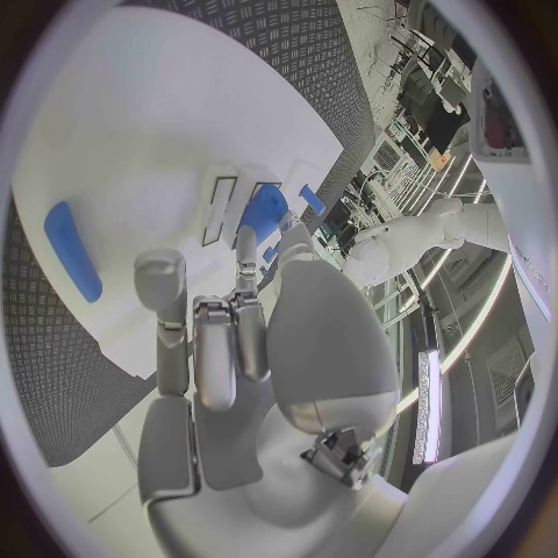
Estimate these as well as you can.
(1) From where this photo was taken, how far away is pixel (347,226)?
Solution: Approx. 1665 millimeters.
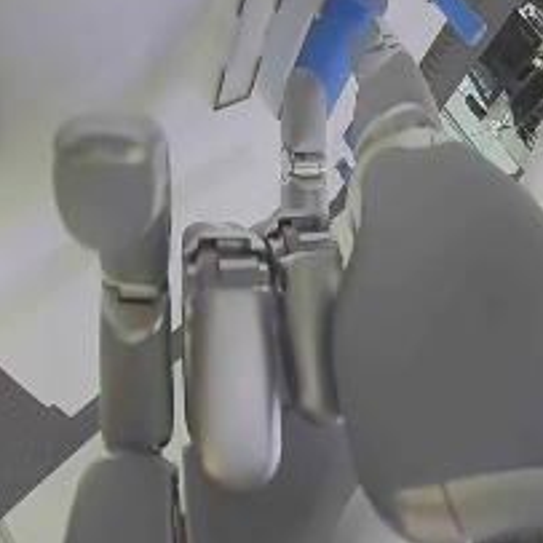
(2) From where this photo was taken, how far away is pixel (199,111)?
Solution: Approx. 144 millimeters.
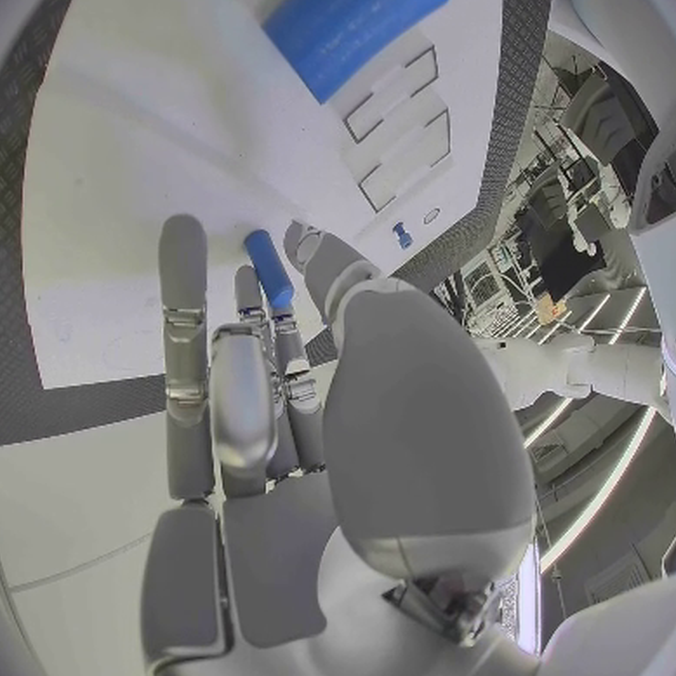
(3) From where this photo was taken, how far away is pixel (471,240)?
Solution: Approx. 427 millimeters.
